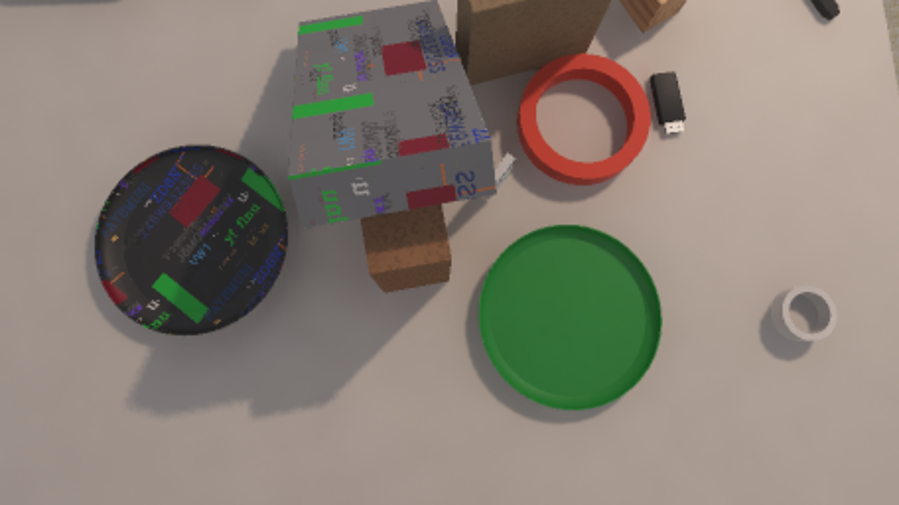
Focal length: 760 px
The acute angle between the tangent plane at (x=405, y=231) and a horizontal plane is 0°.
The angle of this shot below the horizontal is 82°.
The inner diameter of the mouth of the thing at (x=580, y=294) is 5 in.
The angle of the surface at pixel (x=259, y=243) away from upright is 89°.
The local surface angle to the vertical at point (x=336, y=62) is 46°.
